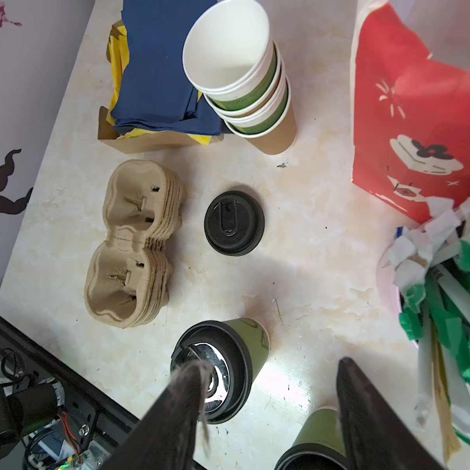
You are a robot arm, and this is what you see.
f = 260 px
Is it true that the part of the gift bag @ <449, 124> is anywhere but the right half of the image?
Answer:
No.
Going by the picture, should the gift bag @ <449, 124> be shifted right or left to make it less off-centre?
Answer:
Left.
